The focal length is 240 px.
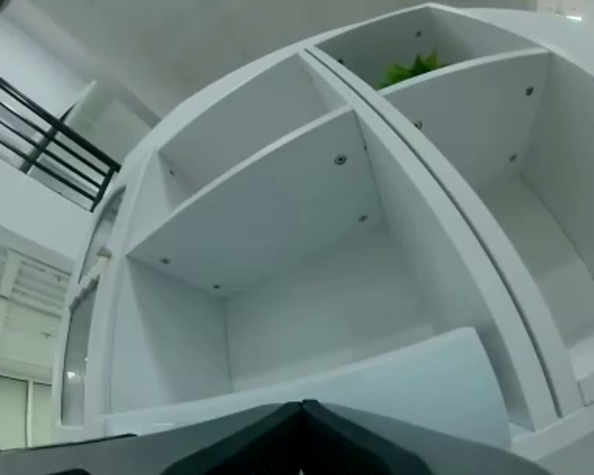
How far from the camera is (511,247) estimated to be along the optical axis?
0.371ft

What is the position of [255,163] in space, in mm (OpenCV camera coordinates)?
(-49, -90, 285)

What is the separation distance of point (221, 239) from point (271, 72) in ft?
1.228

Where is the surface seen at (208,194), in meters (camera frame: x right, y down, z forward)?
(-0.114, -0.058, 0.303)

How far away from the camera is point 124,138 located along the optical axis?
2.751m

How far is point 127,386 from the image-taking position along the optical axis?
0.231 meters

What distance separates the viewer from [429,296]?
0.275 meters

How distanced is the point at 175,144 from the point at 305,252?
41.4cm

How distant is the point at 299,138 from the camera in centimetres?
27.2

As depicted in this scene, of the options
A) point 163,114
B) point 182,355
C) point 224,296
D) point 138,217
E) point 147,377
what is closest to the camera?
point 147,377

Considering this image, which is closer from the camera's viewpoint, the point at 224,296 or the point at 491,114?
the point at 491,114

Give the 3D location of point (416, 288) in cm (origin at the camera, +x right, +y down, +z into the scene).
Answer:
(18.8, 7.5, 33.9)

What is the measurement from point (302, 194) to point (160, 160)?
0.419 meters

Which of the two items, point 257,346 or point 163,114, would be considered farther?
point 163,114

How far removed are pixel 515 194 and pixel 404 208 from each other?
30.9 centimetres

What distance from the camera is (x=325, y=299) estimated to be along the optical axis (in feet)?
1.316

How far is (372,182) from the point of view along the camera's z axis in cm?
33.6

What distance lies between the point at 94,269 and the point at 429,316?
0.579 meters

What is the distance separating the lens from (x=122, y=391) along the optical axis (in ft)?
0.728

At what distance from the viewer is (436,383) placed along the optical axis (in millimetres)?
95

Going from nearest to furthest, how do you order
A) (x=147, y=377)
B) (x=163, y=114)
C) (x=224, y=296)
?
(x=147, y=377) → (x=224, y=296) → (x=163, y=114)

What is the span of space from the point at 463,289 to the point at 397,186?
0.120 meters

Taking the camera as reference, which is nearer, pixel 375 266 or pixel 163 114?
pixel 375 266
